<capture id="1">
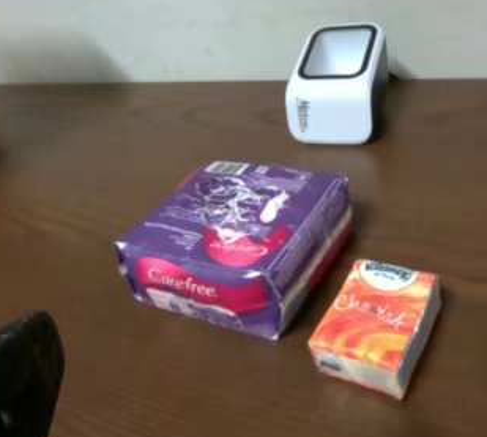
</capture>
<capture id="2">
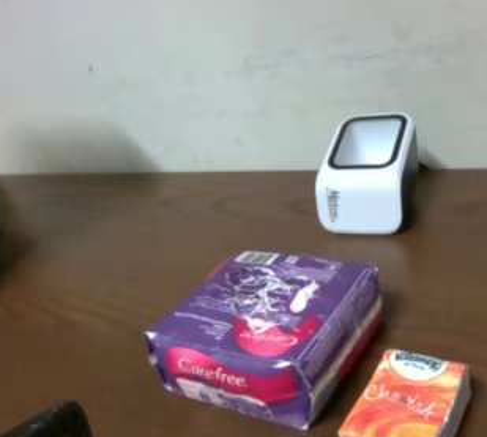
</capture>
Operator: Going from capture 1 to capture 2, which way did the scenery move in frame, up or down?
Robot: down
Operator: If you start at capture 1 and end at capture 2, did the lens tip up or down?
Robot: up
